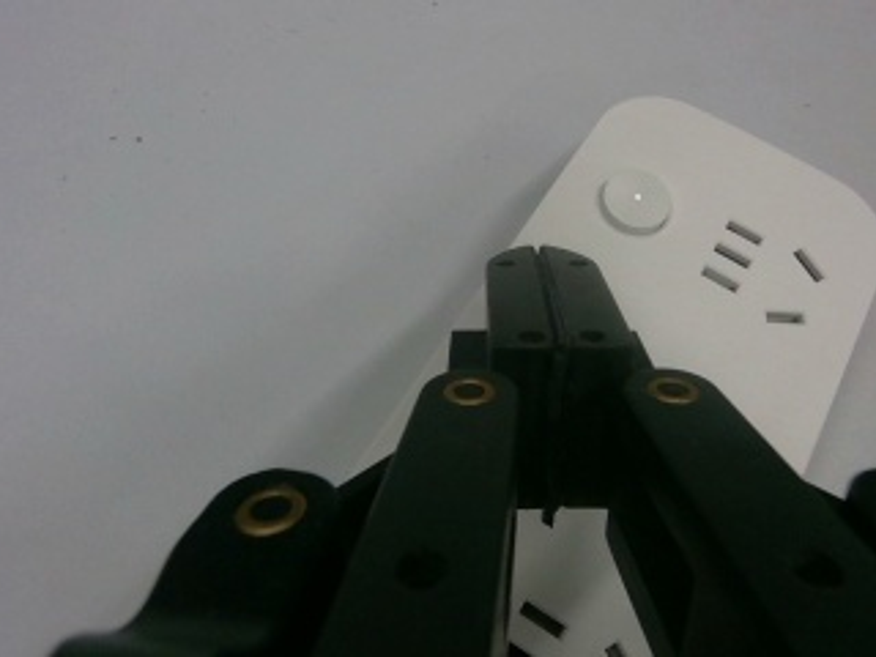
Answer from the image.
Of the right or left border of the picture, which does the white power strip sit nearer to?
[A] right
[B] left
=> A
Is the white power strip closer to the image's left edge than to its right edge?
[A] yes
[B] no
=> B
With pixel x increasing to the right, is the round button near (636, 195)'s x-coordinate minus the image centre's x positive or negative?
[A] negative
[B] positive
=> B
